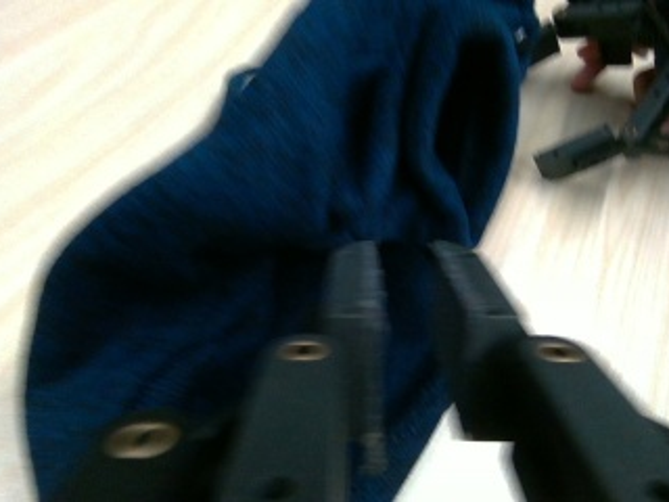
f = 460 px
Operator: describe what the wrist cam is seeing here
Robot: A rumpled dark blue cloth lies across a pale, wood-grained surface. Dark gripper fingers with brass-colored fasteners reach in from the bottom, blurry and close to the camera. Another dark gripper-like mechanism is partly visible at the top right, with what looks like fingertips behind it.
Operator: how far away is the point at 139,427 from the camera in this shot
Robot: ~61 millimetres
Operator: How far is the cloth at 235,241 from me, looking through this camera?
Robot: ~147 millimetres
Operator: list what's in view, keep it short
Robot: blue cloth, gripper fingers, second dark mechanism, fingertips, pale wood-grained surface
Operator: What's the length of the vector from the point at 132,116 to the cloth at 235,241?
Robot: ~137 millimetres
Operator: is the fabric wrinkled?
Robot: yes, it has visible folds
Operator: Which is nearer to us in this shot, the point at 448,260 or the point at 544,143?
Robot: The point at 448,260
